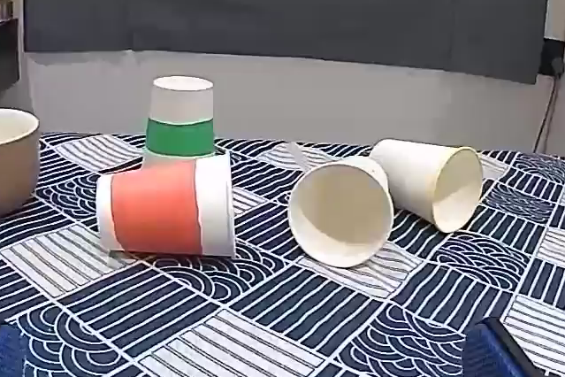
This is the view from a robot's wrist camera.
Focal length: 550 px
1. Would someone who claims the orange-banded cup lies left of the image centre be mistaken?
no
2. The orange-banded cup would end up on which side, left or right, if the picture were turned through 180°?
right
